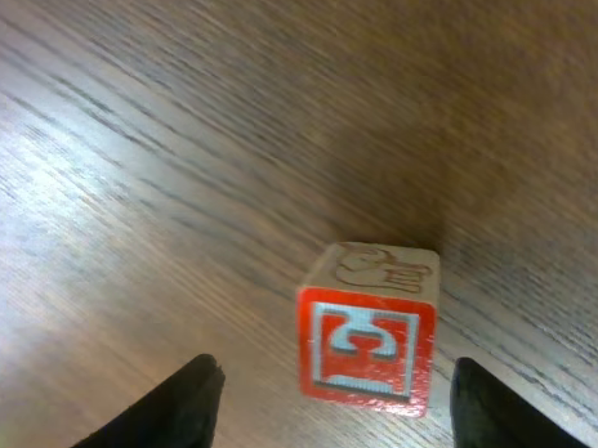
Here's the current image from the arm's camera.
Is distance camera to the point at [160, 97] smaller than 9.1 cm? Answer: No
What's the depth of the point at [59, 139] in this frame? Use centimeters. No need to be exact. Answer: Estimated at 14 cm.
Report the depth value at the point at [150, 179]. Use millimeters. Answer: 133 mm from the camera.
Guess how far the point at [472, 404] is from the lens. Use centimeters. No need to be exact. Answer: Somewhere near 8 cm.
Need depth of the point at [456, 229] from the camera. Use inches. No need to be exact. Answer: Roughly 4 in from the viewpoint.
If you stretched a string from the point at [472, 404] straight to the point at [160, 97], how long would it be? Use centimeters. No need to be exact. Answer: They're about 11 cm apart.
